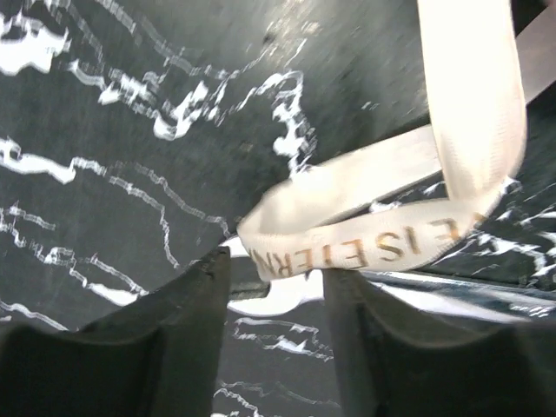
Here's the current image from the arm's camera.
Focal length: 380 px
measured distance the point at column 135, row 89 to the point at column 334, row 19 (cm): 9.2
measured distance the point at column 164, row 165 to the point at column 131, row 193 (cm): 2.3
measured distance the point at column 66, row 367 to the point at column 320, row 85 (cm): 14.5
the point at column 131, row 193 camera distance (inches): 7.4
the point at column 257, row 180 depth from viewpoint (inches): 7.0
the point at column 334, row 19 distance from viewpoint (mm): 154
